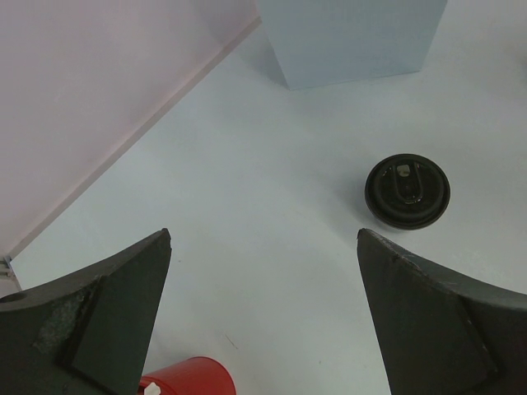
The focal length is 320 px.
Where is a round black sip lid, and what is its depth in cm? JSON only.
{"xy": [407, 192], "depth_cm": 35.4}
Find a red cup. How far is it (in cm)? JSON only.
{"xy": [196, 376], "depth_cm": 37.7}
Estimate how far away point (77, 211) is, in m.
0.58
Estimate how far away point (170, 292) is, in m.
0.49
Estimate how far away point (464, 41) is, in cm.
50.0
